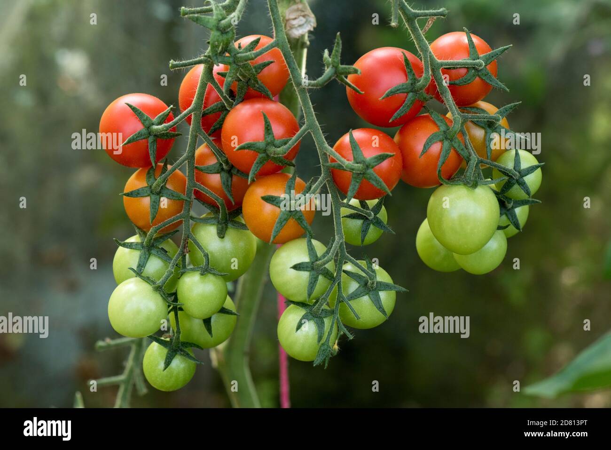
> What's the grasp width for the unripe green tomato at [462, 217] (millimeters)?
29 mm.
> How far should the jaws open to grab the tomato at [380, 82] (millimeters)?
32 mm.
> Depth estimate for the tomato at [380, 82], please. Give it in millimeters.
324 mm.
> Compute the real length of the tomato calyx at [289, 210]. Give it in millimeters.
27 mm.
